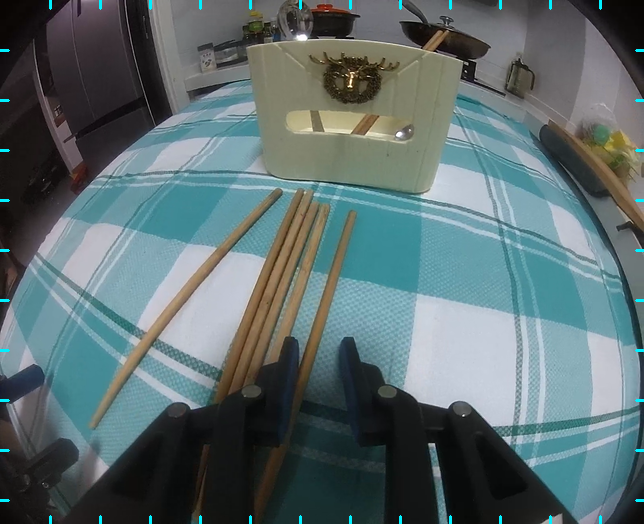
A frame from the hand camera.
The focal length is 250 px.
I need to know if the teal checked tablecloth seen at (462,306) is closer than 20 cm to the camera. Yes
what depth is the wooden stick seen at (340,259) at 15.5 cm
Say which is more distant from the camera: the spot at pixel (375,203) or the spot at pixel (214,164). The spot at pixel (214,164)
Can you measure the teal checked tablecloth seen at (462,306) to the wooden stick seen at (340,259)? 8.4 cm
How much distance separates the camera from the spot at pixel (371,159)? 17.6 cm
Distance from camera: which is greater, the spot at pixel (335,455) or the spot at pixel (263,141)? The spot at pixel (263,141)
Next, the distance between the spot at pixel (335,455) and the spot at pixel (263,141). 22.8 cm
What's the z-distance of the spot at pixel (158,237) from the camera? 17.8 cm
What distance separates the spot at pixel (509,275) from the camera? 14.6 cm
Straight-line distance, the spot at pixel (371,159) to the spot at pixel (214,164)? 17.1 cm
